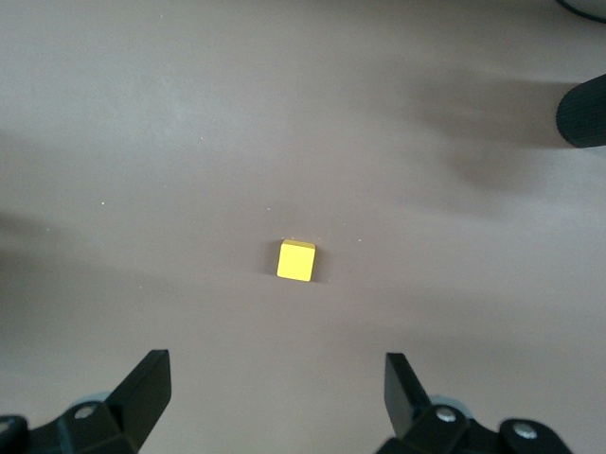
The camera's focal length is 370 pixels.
**Question:** Give me the range from the camera to the point at (420, 200). A rough figure will do.
**Answer:** approximately 567 mm

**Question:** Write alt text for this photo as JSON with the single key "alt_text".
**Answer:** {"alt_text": "A small yellow cube on a plain grey surface, with two black gripper fingers at the bottom of the view and a dark rounded object at the right edge."}

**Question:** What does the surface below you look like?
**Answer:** It is a plain, smooth, greyish surface with a few tiny specks and soft shadows.

**Question:** For the point at (476, 431) and the point at (2, 271), which is farther from the camera?
**Answer:** the point at (2, 271)

**Question:** Could you estimate how far the block @ (295, 260) is from the camera? A rough figure will do.
**Answer:** approximately 534 mm

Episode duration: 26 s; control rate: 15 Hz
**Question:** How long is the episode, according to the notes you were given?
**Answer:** The episode lasts 26 seconds.

**Question:** Please report the distance between the lens and the point at (513, 327). A rough figure will do.
**Answer:** approximately 587 mm

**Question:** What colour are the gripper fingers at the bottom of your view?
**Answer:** The gripper fingers are black.

